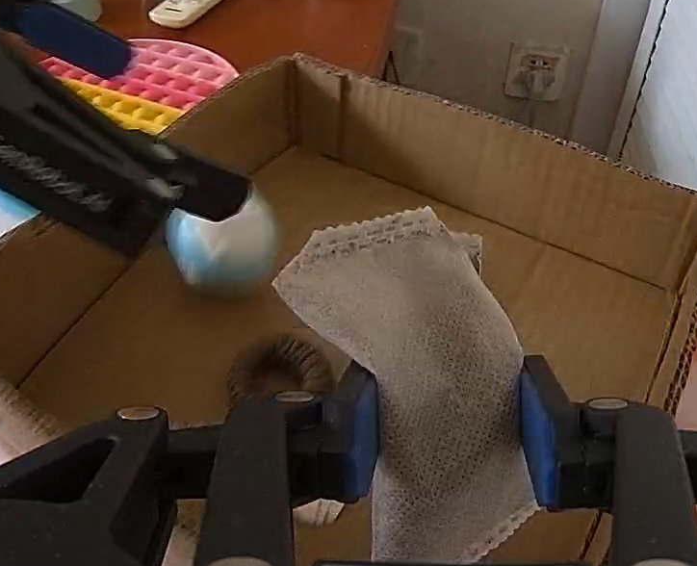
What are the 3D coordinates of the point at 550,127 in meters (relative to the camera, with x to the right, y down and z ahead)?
(0.300, -0.231, 1.027)

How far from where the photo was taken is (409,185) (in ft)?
1.296

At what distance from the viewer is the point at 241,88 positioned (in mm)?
364

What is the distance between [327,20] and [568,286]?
0.448 meters

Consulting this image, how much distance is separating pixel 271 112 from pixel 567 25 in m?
0.677

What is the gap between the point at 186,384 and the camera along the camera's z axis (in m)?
0.300

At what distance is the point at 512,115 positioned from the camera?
1.026 metres

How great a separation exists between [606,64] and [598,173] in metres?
0.692

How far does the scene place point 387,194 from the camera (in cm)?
39.4

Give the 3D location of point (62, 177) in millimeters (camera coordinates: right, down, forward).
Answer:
(-69, -23, 161)

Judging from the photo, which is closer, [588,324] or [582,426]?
[582,426]

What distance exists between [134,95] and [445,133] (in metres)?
0.230

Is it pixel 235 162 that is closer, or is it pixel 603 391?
pixel 603 391

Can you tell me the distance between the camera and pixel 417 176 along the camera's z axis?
38.9 cm

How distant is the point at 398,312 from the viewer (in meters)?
0.138

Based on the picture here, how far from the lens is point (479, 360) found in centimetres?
13.6

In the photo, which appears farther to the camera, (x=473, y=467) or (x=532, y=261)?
(x=532, y=261)
